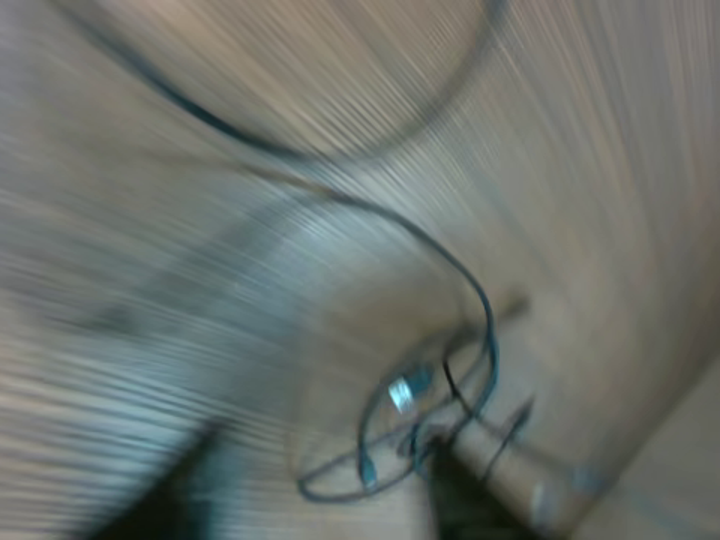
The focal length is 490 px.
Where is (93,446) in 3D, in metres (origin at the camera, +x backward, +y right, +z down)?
(-0.211, -0.120, 0.079)

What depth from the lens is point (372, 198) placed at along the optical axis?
24.0 cm

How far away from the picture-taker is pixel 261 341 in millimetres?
241

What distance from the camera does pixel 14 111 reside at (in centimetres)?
13.9

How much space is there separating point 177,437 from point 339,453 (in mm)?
128

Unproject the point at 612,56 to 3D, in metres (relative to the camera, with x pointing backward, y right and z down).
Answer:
(-0.302, 0.153, -0.130)

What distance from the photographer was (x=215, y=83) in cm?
17.1

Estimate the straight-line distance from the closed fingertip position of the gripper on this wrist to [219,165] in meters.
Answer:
0.127

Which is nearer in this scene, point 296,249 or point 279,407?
point 296,249

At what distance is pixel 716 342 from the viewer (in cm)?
85.0

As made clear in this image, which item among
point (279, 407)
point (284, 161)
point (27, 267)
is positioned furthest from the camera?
point (279, 407)

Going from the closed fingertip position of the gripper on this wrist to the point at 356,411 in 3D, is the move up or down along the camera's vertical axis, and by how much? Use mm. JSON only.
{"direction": "down", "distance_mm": 59}

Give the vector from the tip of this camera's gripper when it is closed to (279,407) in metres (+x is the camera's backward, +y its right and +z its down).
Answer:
(-0.178, -0.039, 0.044)

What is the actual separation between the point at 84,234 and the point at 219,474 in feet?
0.423

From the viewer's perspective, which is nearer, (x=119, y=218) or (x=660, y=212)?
(x=119, y=218)

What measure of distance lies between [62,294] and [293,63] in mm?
122

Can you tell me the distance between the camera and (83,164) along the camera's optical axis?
157mm

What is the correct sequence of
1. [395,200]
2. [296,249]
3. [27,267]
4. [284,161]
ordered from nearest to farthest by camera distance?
[27,267], [284,161], [296,249], [395,200]

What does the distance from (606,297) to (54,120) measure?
18.61 inches

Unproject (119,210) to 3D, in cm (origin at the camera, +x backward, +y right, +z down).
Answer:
(-17.1, -8.7, -2.1)

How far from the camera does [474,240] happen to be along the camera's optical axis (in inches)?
12.08

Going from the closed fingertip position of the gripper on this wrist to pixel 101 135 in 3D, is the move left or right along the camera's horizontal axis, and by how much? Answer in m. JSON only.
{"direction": "left", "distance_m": 0.079}

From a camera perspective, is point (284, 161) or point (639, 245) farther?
point (639, 245)

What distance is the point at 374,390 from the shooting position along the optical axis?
319mm

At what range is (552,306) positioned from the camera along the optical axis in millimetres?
417

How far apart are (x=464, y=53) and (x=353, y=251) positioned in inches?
4.26

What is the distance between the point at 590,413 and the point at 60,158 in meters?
0.648
